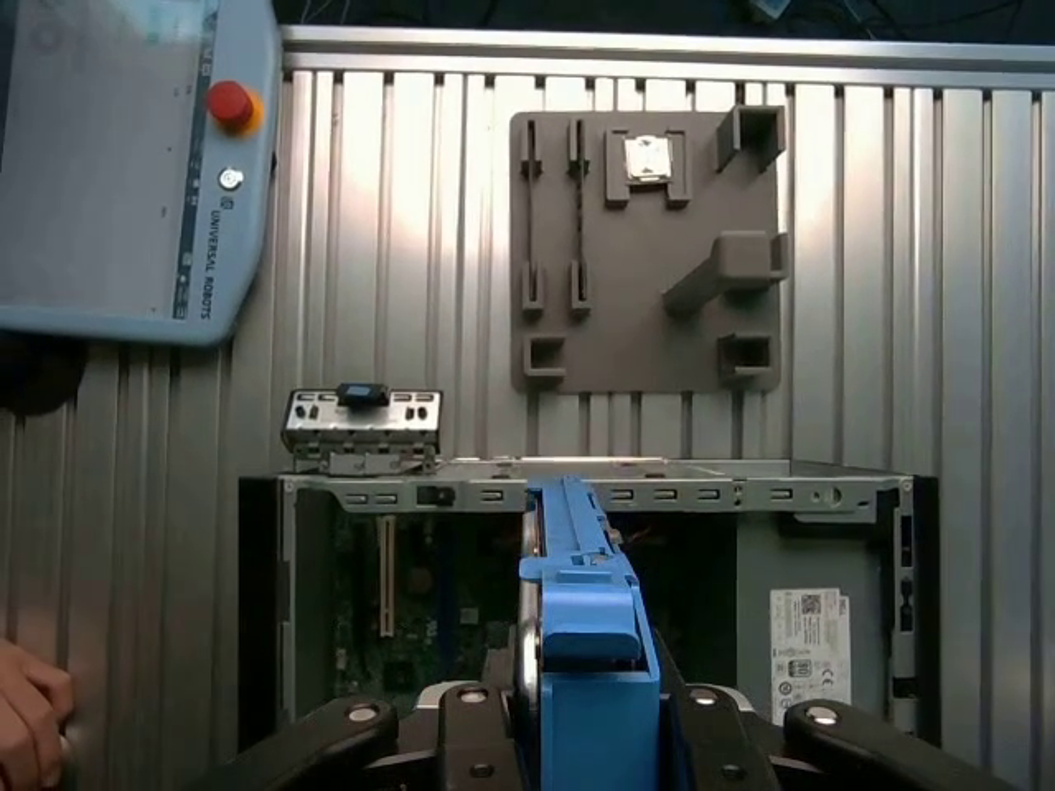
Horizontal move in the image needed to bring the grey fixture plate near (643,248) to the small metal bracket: left.
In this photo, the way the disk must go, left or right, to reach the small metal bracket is left.
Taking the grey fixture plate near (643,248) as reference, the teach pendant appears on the left side in the photo.
